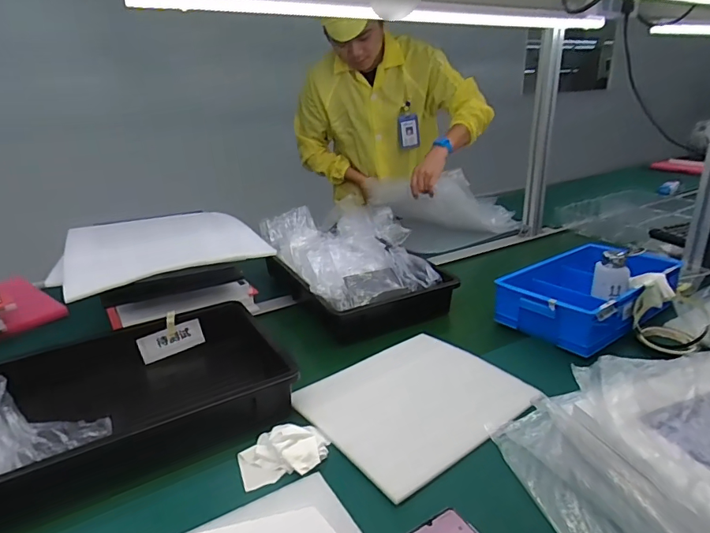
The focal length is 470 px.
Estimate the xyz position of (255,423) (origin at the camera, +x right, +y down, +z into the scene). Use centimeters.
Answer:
(-13.4, 21.2, 63.2)

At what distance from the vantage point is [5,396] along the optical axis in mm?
596

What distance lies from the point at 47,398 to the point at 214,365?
25.3 cm

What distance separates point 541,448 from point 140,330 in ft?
2.10

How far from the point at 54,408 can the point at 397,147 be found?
1150 millimetres

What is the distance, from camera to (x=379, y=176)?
1.51 meters

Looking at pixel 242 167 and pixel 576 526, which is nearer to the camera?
pixel 576 526

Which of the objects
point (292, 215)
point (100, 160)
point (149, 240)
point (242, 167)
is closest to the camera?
point (149, 240)

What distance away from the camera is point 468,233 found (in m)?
1.29

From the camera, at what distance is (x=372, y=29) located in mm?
1274

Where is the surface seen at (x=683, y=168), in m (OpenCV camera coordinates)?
(1.027, -0.307, 1.468)

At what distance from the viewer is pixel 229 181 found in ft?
5.83

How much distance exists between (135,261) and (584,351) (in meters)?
0.76

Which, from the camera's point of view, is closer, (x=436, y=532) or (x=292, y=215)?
(x=436, y=532)

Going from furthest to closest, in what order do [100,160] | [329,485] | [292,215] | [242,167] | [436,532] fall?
[100,160]
[242,167]
[292,215]
[329,485]
[436,532]

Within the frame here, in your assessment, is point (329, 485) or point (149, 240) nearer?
point (329, 485)

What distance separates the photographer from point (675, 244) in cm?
103.7

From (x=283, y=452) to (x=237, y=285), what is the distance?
1.366ft

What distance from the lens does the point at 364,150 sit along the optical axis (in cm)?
148.6

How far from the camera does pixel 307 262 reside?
0.91 m

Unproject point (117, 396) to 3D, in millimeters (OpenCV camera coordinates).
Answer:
(-395, 216, 780)

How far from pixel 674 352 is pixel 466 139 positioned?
795 mm

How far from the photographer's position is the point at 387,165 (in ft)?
4.97
